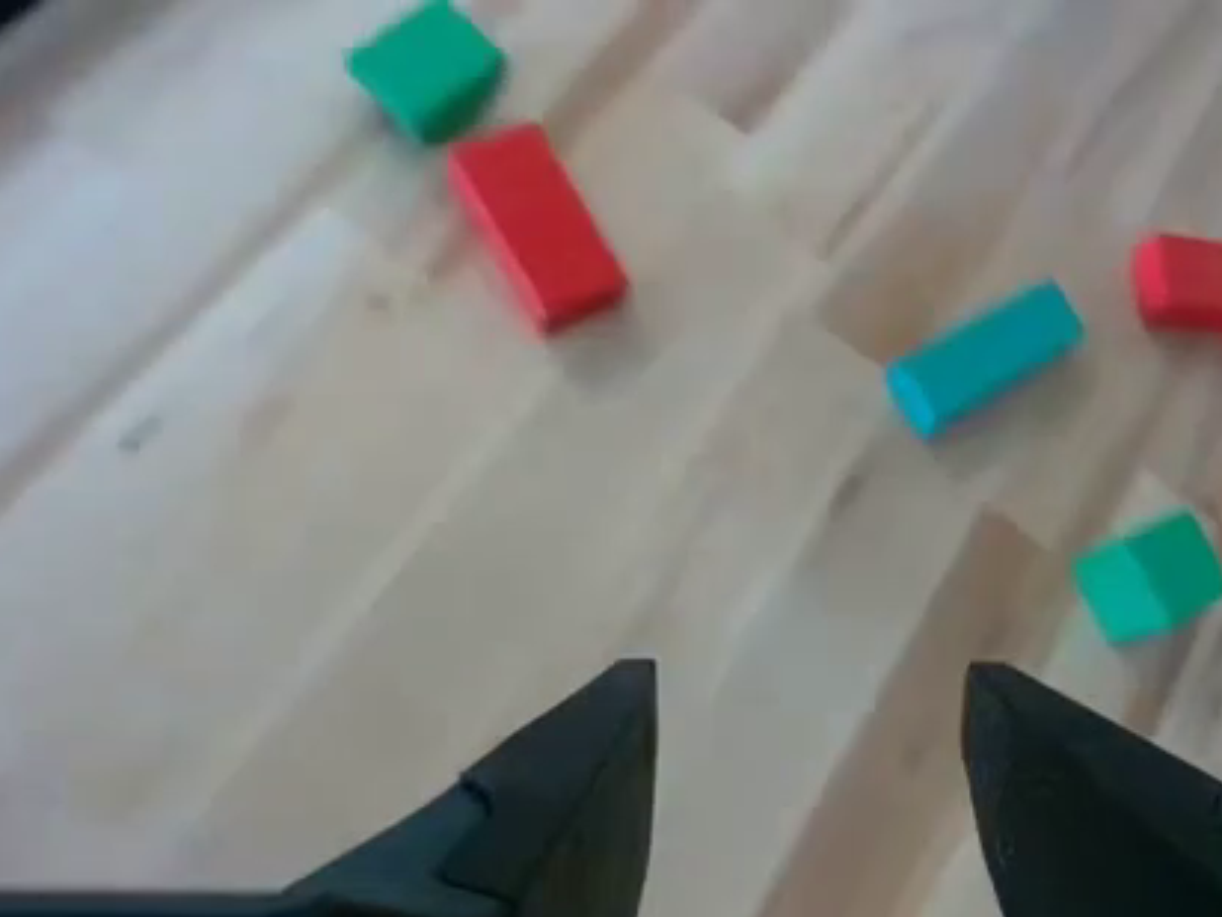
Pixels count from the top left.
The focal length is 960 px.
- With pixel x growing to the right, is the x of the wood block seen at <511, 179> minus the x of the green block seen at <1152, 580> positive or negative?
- Negative
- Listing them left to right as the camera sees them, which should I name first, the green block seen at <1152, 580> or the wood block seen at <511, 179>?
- The wood block
